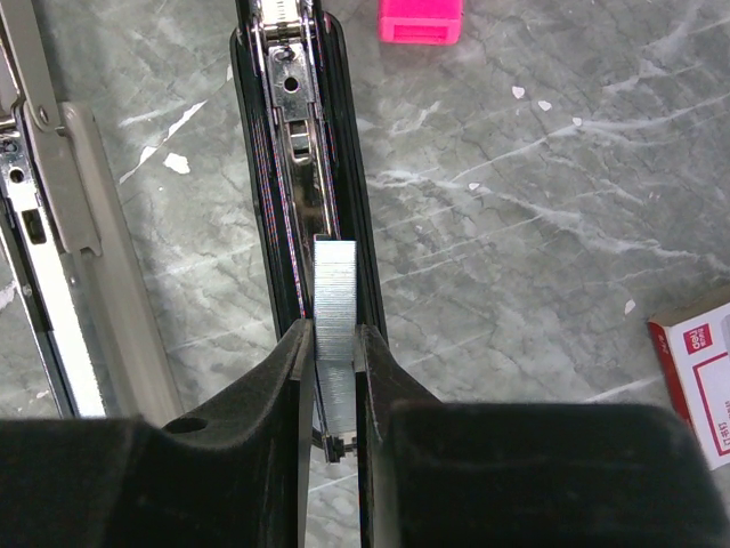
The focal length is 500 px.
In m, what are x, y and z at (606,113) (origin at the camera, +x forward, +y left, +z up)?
(0.176, -0.086, 0.057)

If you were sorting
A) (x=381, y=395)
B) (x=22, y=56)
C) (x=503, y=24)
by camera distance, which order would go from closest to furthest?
(x=381, y=395) < (x=22, y=56) < (x=503, y=24)

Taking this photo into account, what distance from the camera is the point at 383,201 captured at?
179mm

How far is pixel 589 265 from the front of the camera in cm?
18.8

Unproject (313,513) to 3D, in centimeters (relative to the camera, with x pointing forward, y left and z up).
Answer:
(20.8, 2.2, -10.0)

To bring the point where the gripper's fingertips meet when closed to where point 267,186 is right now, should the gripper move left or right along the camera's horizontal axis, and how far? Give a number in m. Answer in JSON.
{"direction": "left", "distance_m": 0.022}

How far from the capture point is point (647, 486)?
0.031 m

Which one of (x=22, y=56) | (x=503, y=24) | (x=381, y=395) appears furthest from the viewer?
(x=503, y=24)

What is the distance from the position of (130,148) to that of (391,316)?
0.363 feet

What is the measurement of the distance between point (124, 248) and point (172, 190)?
0.027m

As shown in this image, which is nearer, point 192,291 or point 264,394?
point 264,394

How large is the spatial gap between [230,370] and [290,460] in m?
0.113

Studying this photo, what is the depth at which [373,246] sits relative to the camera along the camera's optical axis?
0.175m

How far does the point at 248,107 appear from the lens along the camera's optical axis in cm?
15.7

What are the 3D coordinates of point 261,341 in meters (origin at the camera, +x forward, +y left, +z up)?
(0.189, 0.039, -0.026)

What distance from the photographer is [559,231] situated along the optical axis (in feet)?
0.606

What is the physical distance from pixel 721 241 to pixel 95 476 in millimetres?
222

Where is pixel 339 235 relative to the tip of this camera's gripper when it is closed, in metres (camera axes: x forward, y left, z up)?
(0.007, 0.000, 0.030)

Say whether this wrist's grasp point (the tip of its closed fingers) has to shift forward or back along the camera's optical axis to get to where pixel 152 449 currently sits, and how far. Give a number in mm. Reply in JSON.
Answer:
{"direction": "back", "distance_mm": 112}

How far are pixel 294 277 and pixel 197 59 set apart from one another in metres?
0.080

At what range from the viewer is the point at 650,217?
0.185 meters

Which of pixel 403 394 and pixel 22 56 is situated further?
pixel 22 56

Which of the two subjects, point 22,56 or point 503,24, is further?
point 503,24

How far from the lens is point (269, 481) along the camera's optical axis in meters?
0.066

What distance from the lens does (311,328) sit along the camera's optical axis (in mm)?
143

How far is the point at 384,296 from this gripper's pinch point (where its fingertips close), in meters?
0.041

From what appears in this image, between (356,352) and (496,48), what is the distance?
0.388ft
